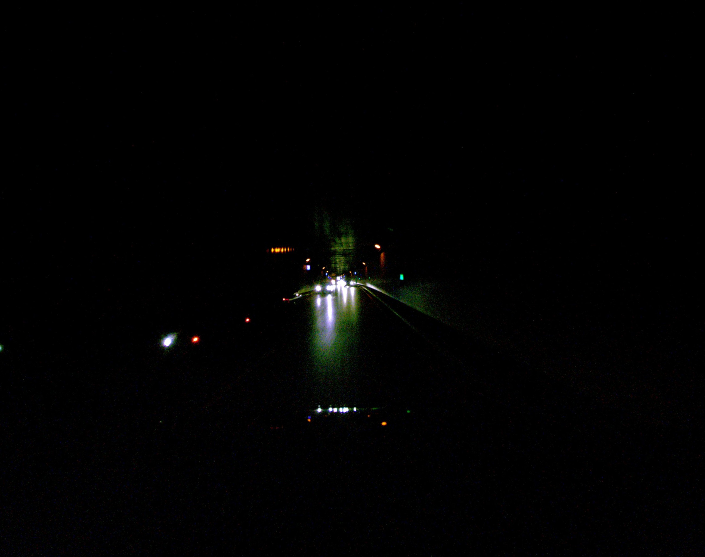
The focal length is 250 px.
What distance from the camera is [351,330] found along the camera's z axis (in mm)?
7989

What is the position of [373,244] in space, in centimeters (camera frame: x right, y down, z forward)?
(173, -324, 2214)

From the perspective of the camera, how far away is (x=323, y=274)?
56.4 m

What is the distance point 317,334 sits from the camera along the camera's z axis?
25.0ft

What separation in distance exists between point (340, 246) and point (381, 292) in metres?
5.83

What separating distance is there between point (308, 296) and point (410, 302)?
1615 centimetres

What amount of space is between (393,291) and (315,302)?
6154 mm

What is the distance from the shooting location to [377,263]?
27.3 meters

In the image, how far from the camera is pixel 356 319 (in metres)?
10.2

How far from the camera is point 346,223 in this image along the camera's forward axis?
1293cm

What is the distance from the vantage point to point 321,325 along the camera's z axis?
9.23 m

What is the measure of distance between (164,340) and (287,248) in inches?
224

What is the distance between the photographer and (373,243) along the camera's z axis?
2107cm

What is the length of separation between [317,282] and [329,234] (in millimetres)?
27059

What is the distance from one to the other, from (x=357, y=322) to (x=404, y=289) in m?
4.42

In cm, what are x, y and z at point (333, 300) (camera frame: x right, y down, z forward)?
(-160, 155, 1948)

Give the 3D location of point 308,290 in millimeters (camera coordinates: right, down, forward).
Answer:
(-6182, 1174, 33360)

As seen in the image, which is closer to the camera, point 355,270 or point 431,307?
point 431,307

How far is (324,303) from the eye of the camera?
17628mm
